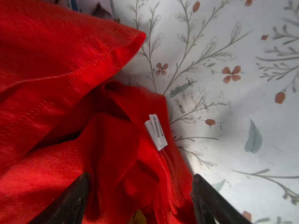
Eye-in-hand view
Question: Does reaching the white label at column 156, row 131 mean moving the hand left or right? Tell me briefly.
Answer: Right!

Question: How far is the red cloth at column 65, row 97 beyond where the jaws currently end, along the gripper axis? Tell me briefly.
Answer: Around 0.028 metres to go.

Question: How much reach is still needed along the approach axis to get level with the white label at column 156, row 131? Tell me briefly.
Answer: 0.026 metres in the pointing direction.

